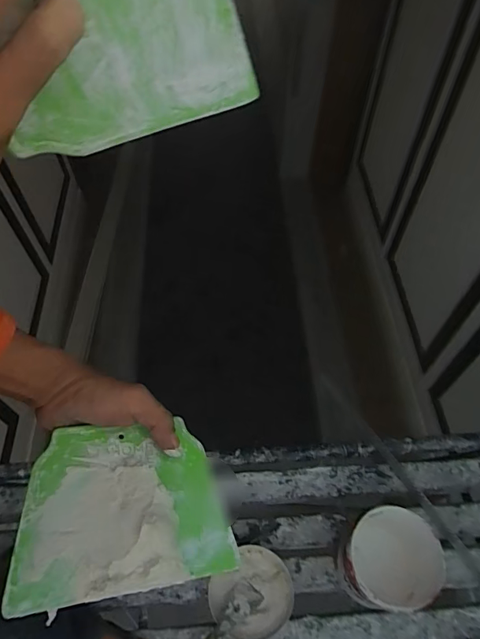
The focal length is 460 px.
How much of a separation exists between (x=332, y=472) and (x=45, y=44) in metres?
1.10

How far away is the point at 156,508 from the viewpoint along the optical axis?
355mm

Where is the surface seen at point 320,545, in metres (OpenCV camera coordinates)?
(0.180, 0.508, 1.023)

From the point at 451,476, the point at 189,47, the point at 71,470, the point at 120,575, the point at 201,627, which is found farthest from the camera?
the point at 451,476

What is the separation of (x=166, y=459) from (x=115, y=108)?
0.925 feet

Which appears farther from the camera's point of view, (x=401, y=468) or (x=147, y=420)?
(x=401, y=468)

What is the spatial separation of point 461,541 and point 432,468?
0.17m

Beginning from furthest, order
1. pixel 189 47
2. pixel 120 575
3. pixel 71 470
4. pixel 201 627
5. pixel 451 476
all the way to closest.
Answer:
pixel 451 476 > pixel 201 627 > pixel 71 470 > pixel 120 575 > pixel 189 47

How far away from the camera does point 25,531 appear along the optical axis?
1.116ft

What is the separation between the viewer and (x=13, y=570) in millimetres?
328

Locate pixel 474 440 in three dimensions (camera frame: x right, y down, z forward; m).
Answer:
(0.591, 0.305, 1.149)

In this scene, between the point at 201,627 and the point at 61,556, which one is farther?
the point at 201,627

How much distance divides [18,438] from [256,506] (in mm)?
622

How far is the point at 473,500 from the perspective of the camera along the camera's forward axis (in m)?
1.08

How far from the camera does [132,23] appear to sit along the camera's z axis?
20.6cm

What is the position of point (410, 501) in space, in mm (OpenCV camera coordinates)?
(403, 429, 1075)

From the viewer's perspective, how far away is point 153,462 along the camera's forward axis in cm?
38.7

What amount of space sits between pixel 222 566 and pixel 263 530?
2.383ft

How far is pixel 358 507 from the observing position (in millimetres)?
1070

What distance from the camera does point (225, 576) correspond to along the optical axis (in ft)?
3.20

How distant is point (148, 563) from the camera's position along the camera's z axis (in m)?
0.34

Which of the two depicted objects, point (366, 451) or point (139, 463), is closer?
point (139, 463)

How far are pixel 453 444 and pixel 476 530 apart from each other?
7.89 inches
